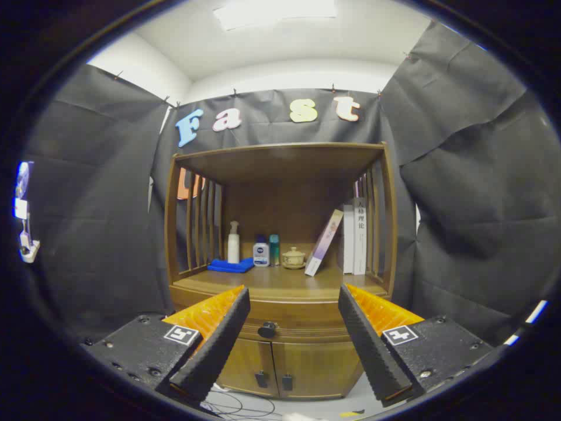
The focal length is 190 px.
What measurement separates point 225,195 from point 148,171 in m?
0.827

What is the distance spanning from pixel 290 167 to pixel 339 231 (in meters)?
0.288

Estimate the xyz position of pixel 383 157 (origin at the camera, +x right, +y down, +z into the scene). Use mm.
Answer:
(238, -144, 377)

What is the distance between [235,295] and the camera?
0.127 metres

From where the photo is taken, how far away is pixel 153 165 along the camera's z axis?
115.6cm

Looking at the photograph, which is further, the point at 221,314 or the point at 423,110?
the point at 423,110

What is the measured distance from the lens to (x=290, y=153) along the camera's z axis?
438 mm

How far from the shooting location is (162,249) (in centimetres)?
110.0

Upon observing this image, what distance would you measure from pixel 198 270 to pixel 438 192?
3.510 feet

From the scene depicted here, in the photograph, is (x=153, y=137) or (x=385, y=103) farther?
(x=153, y=137)

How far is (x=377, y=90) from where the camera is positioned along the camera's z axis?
1064mm

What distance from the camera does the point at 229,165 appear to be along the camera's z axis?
0.524 metres

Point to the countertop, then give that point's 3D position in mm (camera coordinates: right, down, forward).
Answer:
[280, 282], at (-4, 230, 493)

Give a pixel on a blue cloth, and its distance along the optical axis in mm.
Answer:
(229, 267), 596 mm

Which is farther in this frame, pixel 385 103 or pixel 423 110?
pixel 385 103

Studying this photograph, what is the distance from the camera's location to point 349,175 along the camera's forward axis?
1.984 feet

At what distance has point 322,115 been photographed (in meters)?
1.101

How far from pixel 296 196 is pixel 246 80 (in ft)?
5.328

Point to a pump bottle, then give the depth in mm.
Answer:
(234,242), 703 mm

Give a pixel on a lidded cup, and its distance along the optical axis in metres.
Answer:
(293, 258), 0.632 metres

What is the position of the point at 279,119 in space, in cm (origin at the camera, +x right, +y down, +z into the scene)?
(-1.9, -72.2, 116.4)
